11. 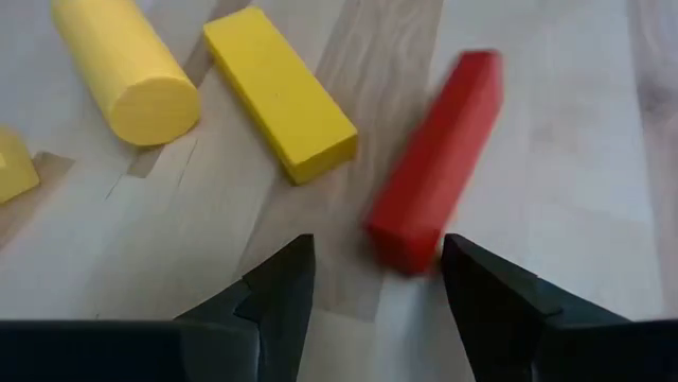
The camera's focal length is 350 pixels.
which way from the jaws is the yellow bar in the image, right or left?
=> left
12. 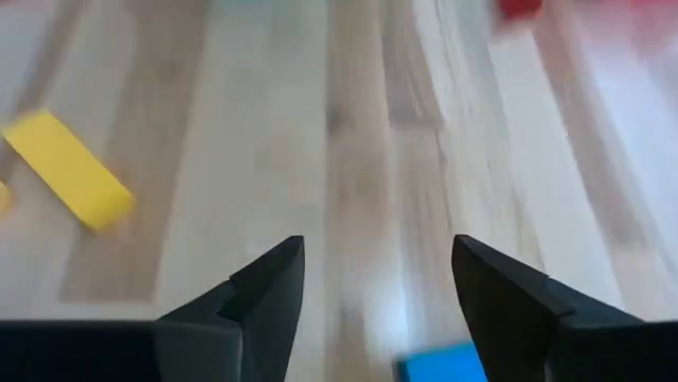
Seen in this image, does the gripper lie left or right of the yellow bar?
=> right
